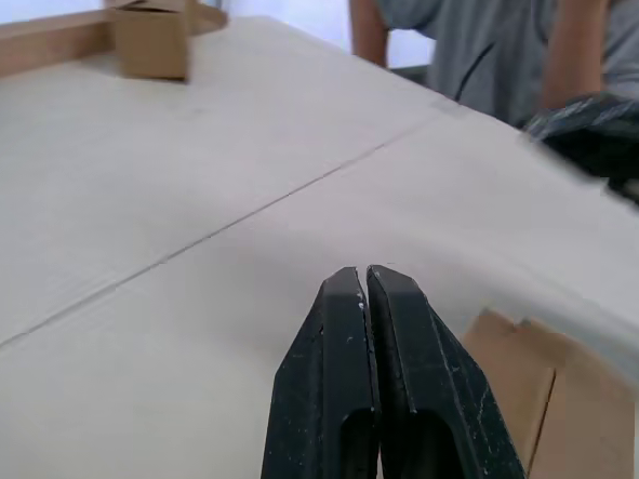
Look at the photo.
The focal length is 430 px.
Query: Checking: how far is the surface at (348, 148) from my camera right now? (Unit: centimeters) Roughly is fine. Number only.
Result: 40
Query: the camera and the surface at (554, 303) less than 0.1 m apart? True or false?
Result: False
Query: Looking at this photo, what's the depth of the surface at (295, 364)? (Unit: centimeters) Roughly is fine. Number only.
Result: 7
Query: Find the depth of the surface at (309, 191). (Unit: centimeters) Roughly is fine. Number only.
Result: 33
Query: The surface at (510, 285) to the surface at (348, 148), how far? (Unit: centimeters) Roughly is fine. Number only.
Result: 19
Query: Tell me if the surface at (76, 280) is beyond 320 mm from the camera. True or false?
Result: False
